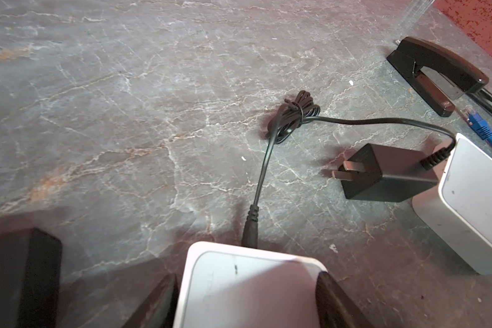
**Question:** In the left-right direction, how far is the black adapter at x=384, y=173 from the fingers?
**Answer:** That's 85 mm right.

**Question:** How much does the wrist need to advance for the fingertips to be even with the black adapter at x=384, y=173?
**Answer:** Approx. 51 mm.

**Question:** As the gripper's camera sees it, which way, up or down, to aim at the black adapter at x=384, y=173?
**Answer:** Move up in the image.

